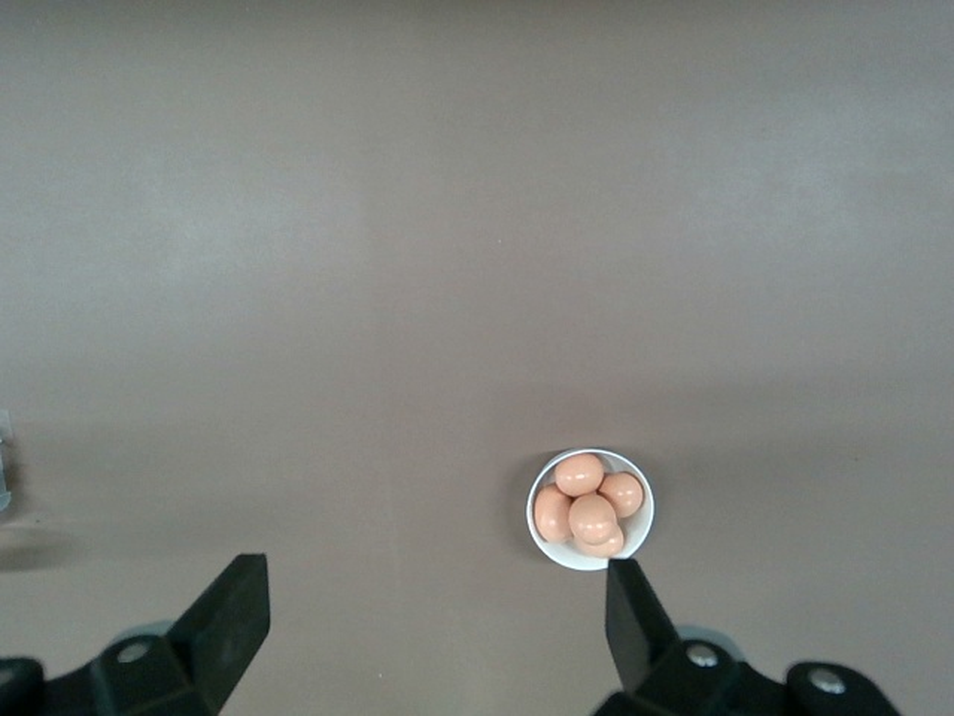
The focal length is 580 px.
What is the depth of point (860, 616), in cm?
59.8
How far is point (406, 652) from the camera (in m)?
0.607
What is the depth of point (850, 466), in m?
0.576
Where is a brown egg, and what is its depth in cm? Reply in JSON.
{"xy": [620, 488], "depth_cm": 53.0}
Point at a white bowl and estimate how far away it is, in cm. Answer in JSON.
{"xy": [637, 525], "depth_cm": 54.9}
